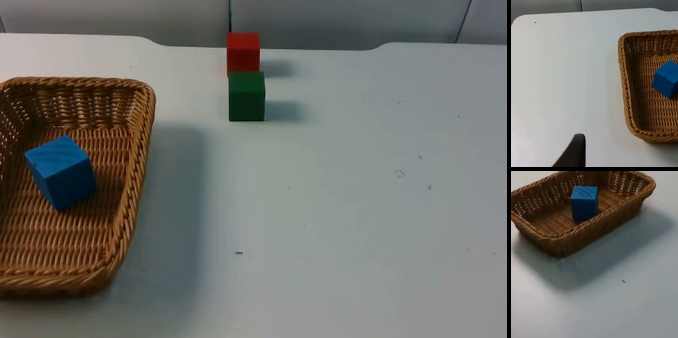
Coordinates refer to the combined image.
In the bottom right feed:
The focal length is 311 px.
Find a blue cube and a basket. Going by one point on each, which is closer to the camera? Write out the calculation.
Blue cube: pixel (585, 203), depth ≈ 62.7 cm
Basket: pixel (559, 245), depth ≈ 55.5 cm
Comparison: 55.5 < 62.7
Closer to the camera: basket
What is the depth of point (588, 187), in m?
0.650
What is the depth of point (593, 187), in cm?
65.1
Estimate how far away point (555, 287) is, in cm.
54.5
